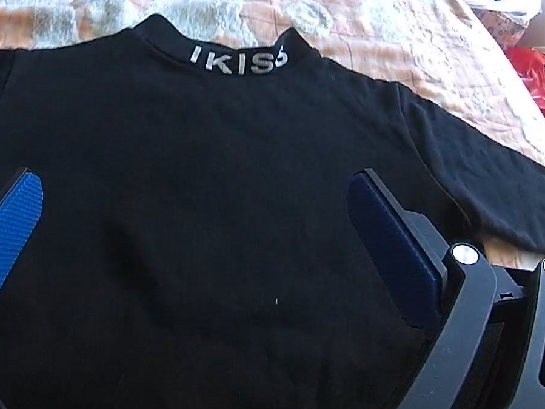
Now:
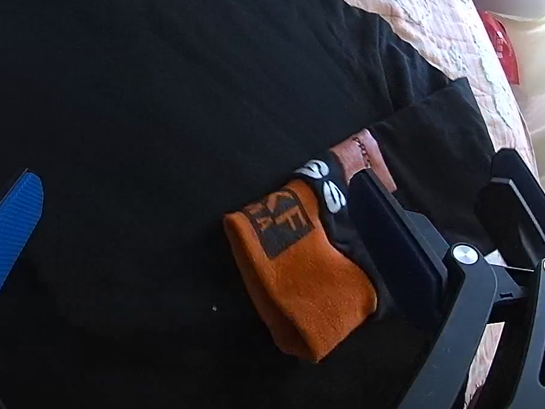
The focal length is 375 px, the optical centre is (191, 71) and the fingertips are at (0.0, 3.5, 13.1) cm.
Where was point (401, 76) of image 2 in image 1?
[422, 128]
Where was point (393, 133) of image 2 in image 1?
[415, 172]
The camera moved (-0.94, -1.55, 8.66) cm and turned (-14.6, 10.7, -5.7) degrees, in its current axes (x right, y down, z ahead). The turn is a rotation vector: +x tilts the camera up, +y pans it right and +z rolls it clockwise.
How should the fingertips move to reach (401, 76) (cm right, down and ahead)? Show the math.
Same point in image 1: (422, 128)
Lens distortion: too large to triangulate
Depth by eye ≈ 26.5 cm
Right of the camera ≈ 16.7 cm
Down from the camera ≈ 0.4 cm
From the fingertips = (right, down, depth) − fingertips = (16.7, 0.4, 26.5) − (0.0, 3.5, 13.1) = (16.7, -3.1, 13.4) cm
Between the fingers? no
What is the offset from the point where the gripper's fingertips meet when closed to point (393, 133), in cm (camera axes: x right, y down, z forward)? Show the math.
Same point in image 1: (415, 172)
Lens distortion: too large to triangulate
Depth by eye ≈ 22.8 cm
Right of the camera ≈ 13.8 cm
Down from the camera ≈ 4.2 cm
From the fingertips = (right, down, depth) − fingertips = (13.8, 4.2, 22.8) − (0.0, 3.5, 13.1) = (13.8, 0.7, 9.7) cm
Between the fingers? no
